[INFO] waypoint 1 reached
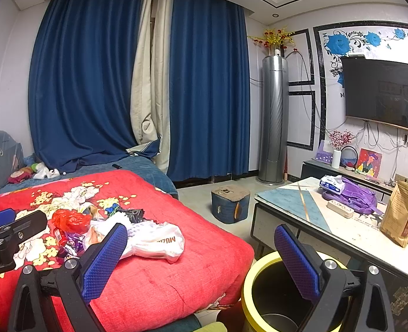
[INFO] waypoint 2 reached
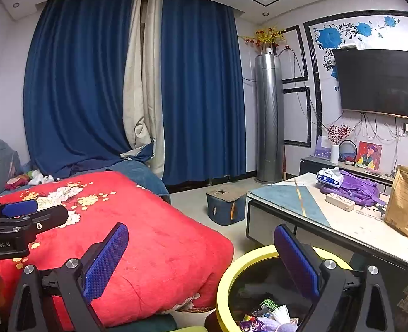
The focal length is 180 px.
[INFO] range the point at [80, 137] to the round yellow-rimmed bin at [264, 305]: 1.900 metres.
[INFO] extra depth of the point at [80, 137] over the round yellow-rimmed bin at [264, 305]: 1.142 metres.
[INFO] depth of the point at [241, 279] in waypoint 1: 0.300 metres.
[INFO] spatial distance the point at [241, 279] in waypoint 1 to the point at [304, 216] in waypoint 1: 0.557 metres.
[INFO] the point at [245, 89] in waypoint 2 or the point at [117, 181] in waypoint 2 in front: The point at [117, 181] in waypoint 2.
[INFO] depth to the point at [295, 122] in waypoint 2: 2.182 metres.
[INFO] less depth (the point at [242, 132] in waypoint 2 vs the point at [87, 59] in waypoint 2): The point at [87, 59] in waypoint 2.
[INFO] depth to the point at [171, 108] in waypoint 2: 1.888 metres.
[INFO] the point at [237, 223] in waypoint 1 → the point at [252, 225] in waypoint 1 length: 0.471 metres.
